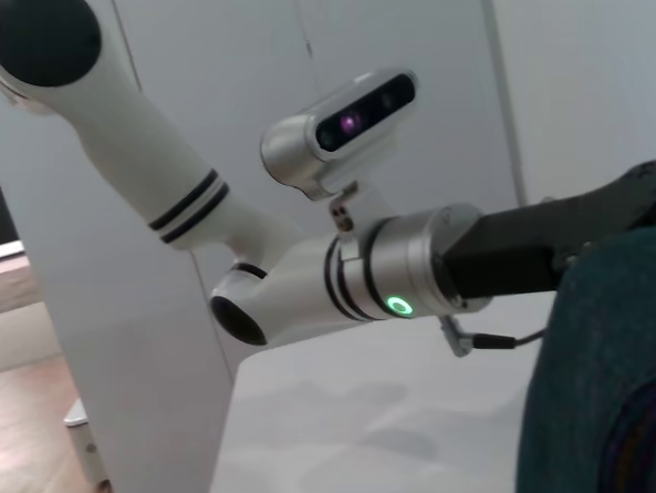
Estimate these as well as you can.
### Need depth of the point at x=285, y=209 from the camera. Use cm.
140.7

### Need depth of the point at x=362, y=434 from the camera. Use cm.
49.8

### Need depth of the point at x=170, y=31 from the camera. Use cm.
135.9

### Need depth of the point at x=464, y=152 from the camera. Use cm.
136.7

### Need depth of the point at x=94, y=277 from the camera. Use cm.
149.3

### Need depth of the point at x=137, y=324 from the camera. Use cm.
151.0

